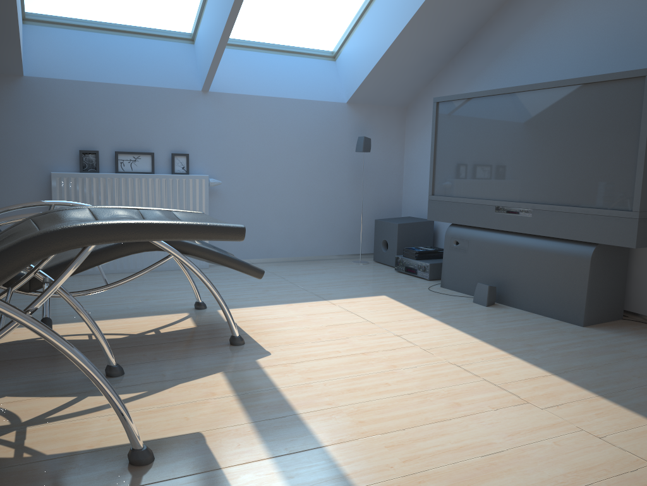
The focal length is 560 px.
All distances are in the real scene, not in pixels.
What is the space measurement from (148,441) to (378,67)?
3911 millimetres

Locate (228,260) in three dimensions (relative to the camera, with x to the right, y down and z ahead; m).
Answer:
(-0.47, 0.09, 2.79)

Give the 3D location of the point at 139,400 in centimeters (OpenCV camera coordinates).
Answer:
(-69, 59, 211)

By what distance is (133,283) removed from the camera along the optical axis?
13.6 feet

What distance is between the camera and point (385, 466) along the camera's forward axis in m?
1.68

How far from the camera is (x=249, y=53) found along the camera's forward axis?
5112 mm

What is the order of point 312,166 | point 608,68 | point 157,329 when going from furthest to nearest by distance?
point 312,166
point 608,68
point 157,329

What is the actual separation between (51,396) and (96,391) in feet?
0.52

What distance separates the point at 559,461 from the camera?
174 cm

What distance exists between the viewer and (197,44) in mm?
4799

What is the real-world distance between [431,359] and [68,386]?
62.3 inches

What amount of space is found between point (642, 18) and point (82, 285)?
4072 millimetres

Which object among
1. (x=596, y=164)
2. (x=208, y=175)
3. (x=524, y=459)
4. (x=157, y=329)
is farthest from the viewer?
(x=208, y=175)

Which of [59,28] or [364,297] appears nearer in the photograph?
[364,297]

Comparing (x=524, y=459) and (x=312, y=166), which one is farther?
(x=312, y=166)

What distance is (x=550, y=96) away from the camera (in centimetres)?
346

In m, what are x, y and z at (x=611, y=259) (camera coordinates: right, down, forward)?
(1.72, 0.10, 3.34)

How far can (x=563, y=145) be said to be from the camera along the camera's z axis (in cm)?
340

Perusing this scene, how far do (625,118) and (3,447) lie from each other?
324cm

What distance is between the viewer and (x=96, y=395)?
214 centimetres

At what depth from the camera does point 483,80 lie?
4.63 metres

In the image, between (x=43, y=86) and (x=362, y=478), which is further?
(x=43, y=86)

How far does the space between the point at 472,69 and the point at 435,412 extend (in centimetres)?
350
